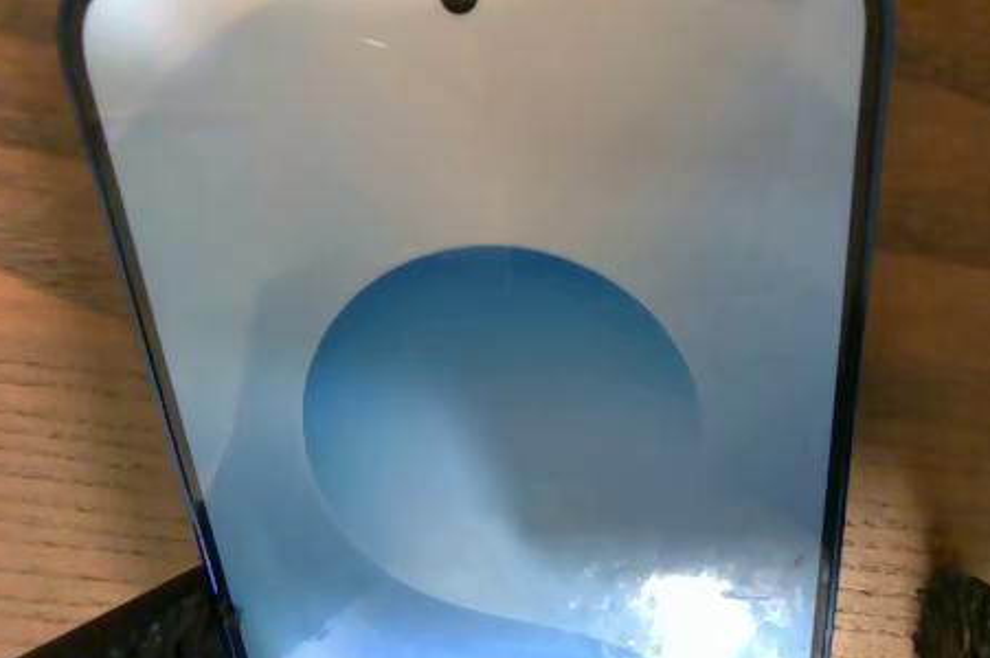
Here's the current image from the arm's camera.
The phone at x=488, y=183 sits 2 inches from the gripper's fingertips.
